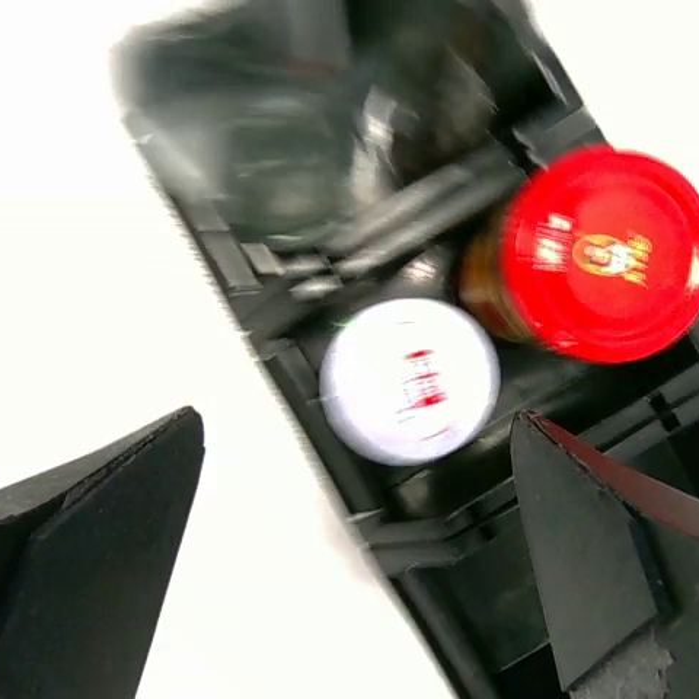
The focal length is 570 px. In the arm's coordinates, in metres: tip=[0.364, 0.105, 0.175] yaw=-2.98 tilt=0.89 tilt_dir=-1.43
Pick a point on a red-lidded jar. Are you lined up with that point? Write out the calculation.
Red-lidded jar: at (599, 265)
Where the gripper would land if it went straight down: (361, 403)
Offset right in the picture: about 0.074 m
Offset up in the picture: about 0.046 m
Picture right, in the arm's axes = (cos(yaw), sin(yaw)) = (cos(-2.98), sin(-2.98)) = (-0.987, -0.161)
Picture up, in the arm's axes = (-sin(yaw), cos(yaw)) = (0.161, -0.987)
Move = offset right * picture right + offset up * picture up = 0.074 * (-0.987, -0.161) + 0.046 * (0.161, -0.987) = (-0.066, -0.057) m
Target = tip + move = (0.364, 0.105) + (-0.066, -0.057) = (0.298, 0.048) m
Length of the move = sqrt((-0.066)^2 + (-0.057)^2) = 0.087 m
Lined up (within 0.02 m)? 0.087 >= 0.02, so no
